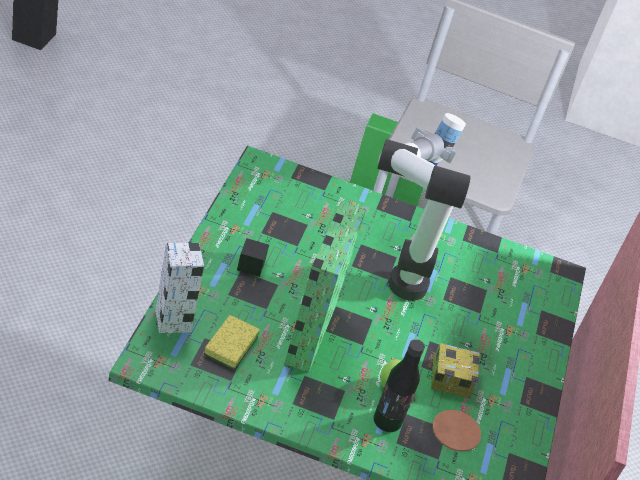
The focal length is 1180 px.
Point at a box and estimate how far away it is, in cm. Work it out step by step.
Location: (324, 286)
Endpoints: (298, 368), (349, 204)
Apparent size = √((349 − 298)² + (368 − 204)²) = 172 px
Real size ≈ 35.4 cm
Depth = focal length × real size / apparent size = 1180 × 35.4 / 172 = 242.9 cm
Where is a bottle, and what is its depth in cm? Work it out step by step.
Location: (399, 389)
Endpoints: (387, 379), (415, 391)
Apparent size = √((415 − 387)² + (391 − 379)²) = 30 px
Real size ≈ 6.0 cm
Depth = focal length × real size / apparent size = 1180 × 6.0 / 30 = 236.0 cm
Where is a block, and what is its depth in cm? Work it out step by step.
Location: (253, 257)
Endpoints: (248, 273), (257, 241)
Apparent size = √((257 − 248)² + (273 − 241)²) = 33 px
Real size ≈ 7.5 cm
Depth = focal length × real size / apparent size = 1180 × 7.5 / 33 = 268.2 cm
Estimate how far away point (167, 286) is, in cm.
234.0
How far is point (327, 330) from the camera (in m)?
2.537
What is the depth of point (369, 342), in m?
2.537
